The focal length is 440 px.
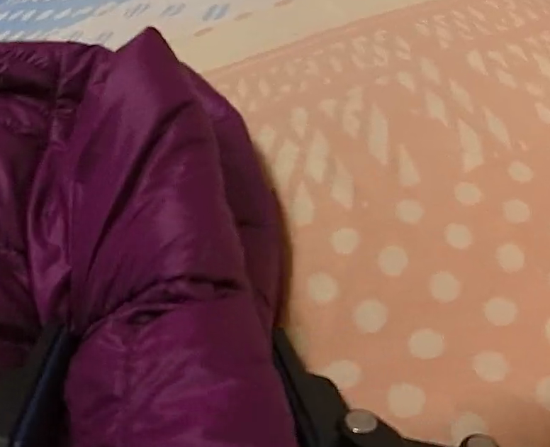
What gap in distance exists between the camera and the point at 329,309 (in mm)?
121

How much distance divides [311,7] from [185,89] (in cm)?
18.7

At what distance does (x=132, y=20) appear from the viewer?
1.130 ft

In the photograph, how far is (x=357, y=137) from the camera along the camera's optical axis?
6.65 inches

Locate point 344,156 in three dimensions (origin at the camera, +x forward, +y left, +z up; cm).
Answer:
(16.3, -2.7, 2.5)

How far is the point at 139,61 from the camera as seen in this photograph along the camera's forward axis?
0.127 m

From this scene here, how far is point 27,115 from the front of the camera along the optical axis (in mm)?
135

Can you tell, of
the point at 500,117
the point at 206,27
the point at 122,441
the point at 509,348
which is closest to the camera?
the point at 122,441

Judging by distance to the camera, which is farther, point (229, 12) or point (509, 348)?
point (229, 12)

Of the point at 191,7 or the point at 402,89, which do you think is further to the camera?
the point at 191,7

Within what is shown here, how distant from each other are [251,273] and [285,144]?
77mm

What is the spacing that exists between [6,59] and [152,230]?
0.097m

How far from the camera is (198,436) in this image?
0.071m

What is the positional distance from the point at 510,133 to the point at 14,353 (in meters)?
0.185

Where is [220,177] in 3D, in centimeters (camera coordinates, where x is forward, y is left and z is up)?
(11.7, 1.5, 1.2)

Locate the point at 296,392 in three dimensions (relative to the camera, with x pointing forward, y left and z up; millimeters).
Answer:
(89, -6, -36)

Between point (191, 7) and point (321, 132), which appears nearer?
point (321, 132)

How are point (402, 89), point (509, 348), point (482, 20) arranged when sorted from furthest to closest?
1. point (482, 20)
2. point (402, 89)
3. point (509, 348)

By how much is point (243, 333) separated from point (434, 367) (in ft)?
0.168

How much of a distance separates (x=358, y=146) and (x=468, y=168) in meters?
0.044

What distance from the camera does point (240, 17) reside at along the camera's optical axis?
288 millimetres

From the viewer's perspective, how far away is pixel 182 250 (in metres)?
0.098

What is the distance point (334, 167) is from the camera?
160 mm
